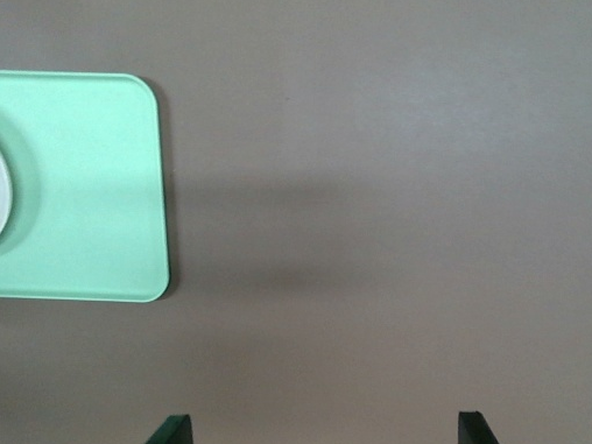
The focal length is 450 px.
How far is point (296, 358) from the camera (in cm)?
57.8
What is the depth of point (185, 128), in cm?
51.3
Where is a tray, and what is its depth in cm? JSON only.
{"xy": [75, 136], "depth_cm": 51.5}
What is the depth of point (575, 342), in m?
0.560
